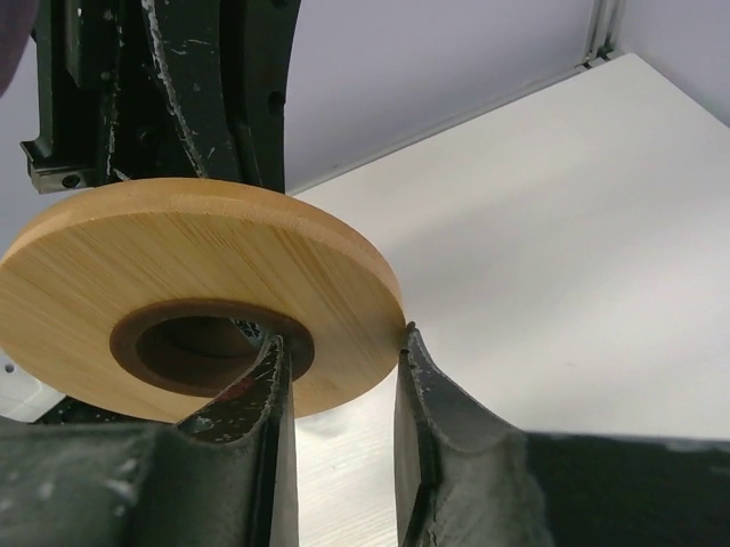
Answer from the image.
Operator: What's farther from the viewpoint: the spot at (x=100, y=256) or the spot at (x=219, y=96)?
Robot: the spot at (x=219, y=96)
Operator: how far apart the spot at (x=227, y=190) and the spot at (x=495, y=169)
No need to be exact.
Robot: about 21 inches
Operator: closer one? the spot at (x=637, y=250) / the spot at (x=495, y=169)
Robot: the spot at (x=637, y=250)
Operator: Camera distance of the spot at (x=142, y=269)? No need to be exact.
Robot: about 4 inches
